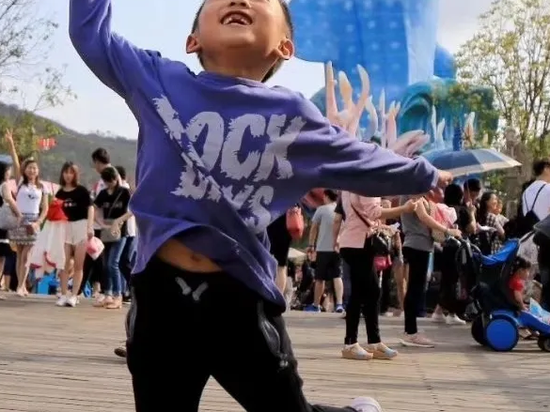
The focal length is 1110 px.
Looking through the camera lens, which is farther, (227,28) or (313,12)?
(313,12)

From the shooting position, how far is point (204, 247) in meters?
2.47

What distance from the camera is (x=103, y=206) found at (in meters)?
11.7

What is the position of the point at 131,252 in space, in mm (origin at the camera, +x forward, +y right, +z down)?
(12974, -1687, 552)

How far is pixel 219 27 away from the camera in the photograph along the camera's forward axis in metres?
2.69

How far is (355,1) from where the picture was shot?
127 feet

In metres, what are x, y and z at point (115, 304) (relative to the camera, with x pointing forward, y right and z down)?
(12.27, -1.77, 1.10)

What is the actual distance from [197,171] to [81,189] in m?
9.31

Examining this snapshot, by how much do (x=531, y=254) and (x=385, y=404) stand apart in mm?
4418

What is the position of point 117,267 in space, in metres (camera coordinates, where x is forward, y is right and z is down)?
(12.28, -1.74, 0.69)

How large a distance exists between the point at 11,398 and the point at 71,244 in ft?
20.7

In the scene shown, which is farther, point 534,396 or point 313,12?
point 313,12

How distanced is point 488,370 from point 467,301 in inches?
173

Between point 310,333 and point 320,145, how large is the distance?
26.6 feet

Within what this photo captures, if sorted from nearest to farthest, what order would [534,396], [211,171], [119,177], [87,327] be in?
[211,171] → [534,396] → [87,327] → [119,177]

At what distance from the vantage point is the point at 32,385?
6.00 metres

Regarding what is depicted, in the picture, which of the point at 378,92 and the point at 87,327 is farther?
the point at 378,92

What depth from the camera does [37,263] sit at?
12.9 metres

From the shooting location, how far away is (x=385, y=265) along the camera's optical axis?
450 inches

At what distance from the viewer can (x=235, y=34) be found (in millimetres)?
2677

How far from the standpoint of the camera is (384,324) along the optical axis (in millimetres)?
12381

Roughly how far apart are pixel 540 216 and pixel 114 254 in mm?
4483

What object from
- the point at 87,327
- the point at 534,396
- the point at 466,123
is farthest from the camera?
the point at 466,123
